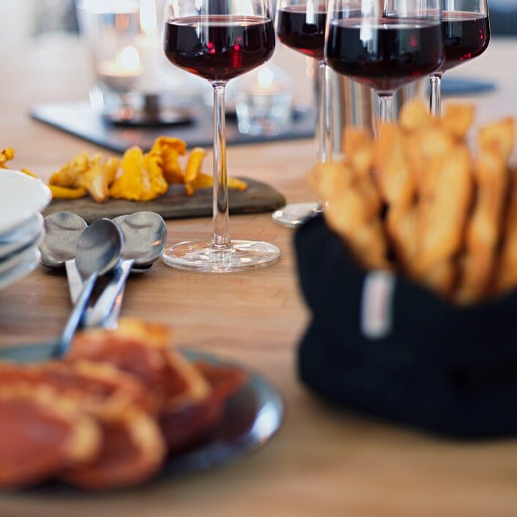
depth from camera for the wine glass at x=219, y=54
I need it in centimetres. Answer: Around 104.4cm
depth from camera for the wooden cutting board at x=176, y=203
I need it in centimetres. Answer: Around 114.9cm
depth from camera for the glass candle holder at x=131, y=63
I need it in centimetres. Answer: Around 151.2cm
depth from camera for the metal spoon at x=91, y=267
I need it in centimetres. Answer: Around 98.0cm
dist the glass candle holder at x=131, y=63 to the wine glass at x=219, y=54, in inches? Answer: Around 18.7in
